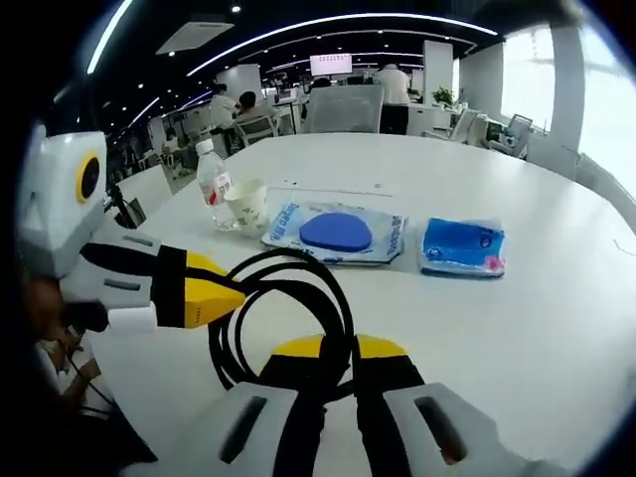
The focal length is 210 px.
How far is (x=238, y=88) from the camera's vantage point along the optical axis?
3731 millimetres

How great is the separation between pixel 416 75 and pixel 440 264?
545.4 centimetres

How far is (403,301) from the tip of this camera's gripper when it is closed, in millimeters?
132

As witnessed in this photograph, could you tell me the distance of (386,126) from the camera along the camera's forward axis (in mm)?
2120

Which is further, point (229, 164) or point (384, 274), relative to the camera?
point (229, 164)

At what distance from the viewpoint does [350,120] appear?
96.4cm

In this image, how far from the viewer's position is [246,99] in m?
2.039

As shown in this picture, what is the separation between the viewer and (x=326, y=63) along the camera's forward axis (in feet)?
7.143

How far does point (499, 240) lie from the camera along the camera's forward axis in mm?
247

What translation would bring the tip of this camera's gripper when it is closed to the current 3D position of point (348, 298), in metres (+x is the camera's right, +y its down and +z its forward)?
(0.005, 0.013, 0.121)

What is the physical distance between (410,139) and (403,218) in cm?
66.9

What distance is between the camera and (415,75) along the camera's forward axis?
3512mm

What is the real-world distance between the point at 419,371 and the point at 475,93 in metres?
5.211

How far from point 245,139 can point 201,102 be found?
3.475 m

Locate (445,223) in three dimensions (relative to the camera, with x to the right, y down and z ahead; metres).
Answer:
(0.153, -0.027, 0.261)

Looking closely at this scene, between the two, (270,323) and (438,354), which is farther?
(270,323)

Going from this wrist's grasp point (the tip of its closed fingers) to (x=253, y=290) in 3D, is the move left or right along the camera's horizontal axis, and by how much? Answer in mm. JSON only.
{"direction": "left", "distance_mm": 76}

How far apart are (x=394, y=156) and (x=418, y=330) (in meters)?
0.569

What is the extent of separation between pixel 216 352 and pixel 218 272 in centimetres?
6.3

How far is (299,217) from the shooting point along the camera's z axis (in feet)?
1.183

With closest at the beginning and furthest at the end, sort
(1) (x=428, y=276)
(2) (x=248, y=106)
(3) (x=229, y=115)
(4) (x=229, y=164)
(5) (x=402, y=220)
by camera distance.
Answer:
(1) (x=428, y=276) → (5) (x=402, y=220) → (4) (x=229, y=164) → (2) (x=248, y=106) → (3) (x=229, y=115)

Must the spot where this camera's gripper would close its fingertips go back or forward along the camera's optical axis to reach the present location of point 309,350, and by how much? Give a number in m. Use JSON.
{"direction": "back", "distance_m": 0.036}

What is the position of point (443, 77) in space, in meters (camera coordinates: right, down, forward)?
(2.510, -3.818, 3.215)

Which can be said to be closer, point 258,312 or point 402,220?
point 258,312

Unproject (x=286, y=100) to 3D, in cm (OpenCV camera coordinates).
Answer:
(-82.4, -243.2, 294.6)

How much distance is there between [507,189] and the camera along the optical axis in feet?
1.437

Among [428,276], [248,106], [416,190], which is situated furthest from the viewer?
[248,106]
